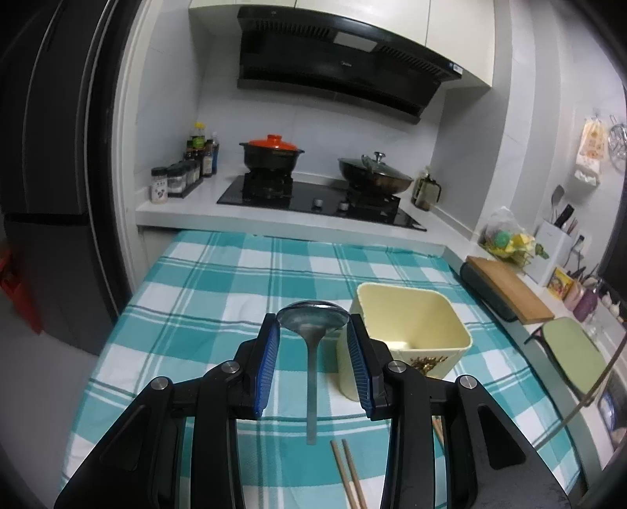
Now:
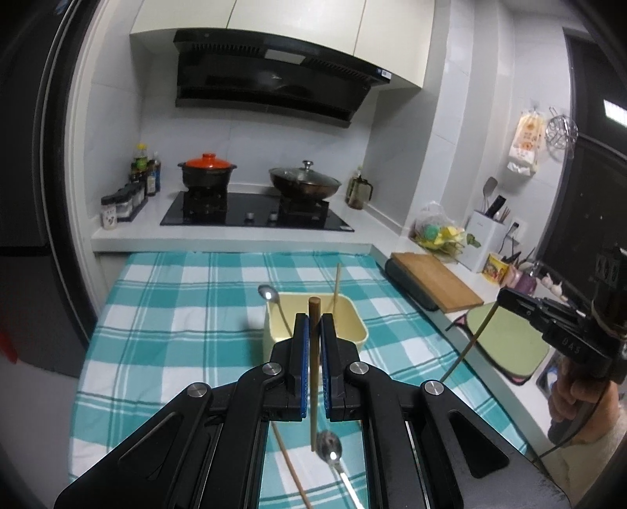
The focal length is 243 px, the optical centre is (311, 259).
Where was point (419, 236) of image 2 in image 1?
[490, 242]
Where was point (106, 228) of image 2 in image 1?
[154, 202]
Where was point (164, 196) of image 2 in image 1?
[221, 179]
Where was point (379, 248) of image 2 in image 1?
[453, 250]
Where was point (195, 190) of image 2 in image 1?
[257, 173]
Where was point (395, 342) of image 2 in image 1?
[477, 353]
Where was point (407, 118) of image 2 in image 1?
[477, 118]
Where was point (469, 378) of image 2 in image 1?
[541, 397]
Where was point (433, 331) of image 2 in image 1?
[509, 343]
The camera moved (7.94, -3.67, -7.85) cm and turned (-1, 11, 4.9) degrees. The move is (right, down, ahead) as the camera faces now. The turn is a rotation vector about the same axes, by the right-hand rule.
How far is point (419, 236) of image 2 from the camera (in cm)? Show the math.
Same point in image 1: (490, 242)
Lens distortion: too large to triangulate
Depth by eye ≈ 101.4 cm
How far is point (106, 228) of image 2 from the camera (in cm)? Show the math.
Same point in image 1: (154, 202)
Lens distortion: too large to triangulate
Depth by eye ≈ 59.4 cm
